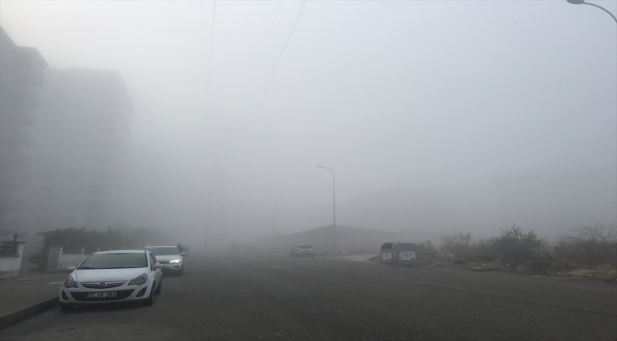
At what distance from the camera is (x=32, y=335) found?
7.24m

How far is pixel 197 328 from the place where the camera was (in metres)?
7.64

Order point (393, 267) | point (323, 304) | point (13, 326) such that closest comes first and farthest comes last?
point (13, 326)
point (323, 304)
point (393, 267)

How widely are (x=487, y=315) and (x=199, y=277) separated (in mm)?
13703

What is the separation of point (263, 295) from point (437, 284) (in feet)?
22.1

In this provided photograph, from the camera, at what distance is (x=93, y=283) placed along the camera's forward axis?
31.1 feet

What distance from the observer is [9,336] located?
7.15 metres

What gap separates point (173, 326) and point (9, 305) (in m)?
4.52

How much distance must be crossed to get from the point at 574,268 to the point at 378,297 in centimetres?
1530

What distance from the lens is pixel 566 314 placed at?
9039 mm

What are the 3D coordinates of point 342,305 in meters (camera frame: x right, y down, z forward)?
(0.80, 3.20, 10.18)

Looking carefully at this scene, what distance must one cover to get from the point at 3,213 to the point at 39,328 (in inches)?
2873

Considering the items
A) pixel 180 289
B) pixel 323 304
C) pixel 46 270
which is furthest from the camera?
pixel 46 270

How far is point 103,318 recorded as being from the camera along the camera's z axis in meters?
8.72

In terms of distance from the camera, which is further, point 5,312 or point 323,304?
point 323,304

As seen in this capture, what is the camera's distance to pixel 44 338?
7000mm

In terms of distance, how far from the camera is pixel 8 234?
62531mm

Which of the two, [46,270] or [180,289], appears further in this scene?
[46,270]

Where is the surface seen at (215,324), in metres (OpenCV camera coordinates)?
(-1.72, 2.86, 7.98)

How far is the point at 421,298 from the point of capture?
11383 millimetres

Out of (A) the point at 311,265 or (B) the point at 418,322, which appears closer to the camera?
(B) the point at 418,322

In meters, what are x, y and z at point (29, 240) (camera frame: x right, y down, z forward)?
(-49.34, 12.36, 76.12)

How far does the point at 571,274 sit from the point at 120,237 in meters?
35.7
